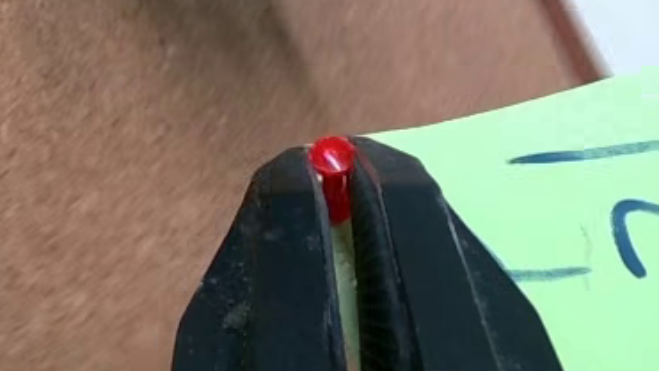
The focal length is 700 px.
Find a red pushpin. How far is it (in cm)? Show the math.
Position in the image: (329, 157)
Opposite edges: (332, 137), (332, 224)
Size in the image = 224 − 137 = 87 px
Actual size ≈ 1.2 cm
Distance = focal length × actual size / size in the image = 700 × 1.2 / 87 = 9.7 cm
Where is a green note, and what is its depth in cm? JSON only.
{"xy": [592, 244], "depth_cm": 12.1}
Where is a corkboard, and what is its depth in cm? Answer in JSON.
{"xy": [61, 183], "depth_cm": 17.1}
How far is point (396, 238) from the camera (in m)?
0.07
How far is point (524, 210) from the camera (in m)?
0.13
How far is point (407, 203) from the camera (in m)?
0.08
